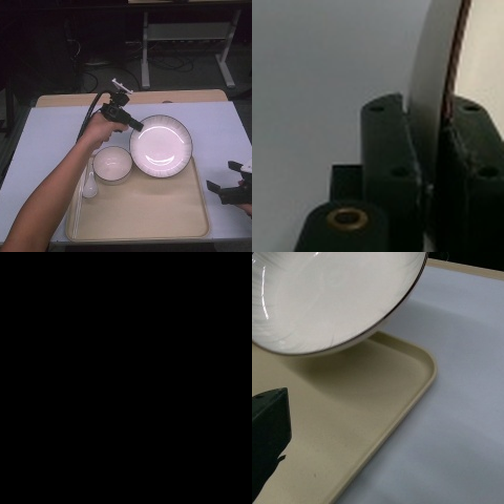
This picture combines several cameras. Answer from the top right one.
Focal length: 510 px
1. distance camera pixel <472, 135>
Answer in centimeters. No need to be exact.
9
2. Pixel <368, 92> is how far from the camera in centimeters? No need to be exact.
24
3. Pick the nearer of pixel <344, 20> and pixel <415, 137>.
pixel <415, 137>
